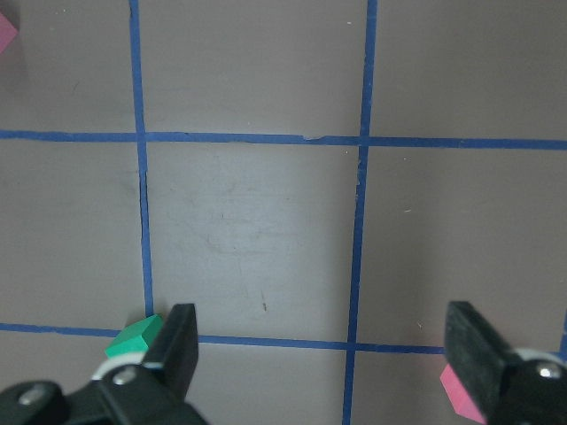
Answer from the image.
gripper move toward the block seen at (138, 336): Left 7.2 inches / down 6.1 inches / forward 10.3 inches
